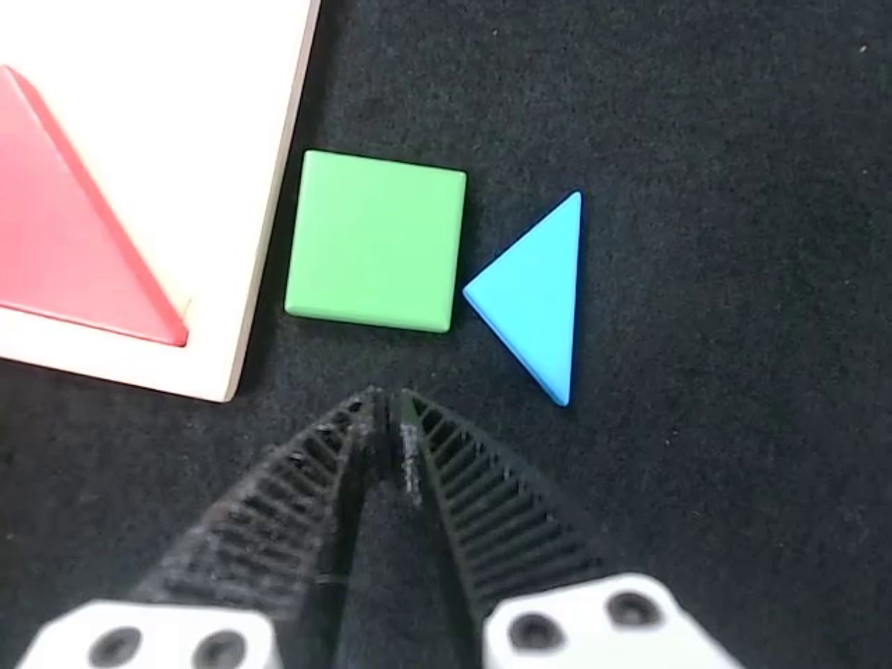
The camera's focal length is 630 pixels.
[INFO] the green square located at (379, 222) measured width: 3.6 cm
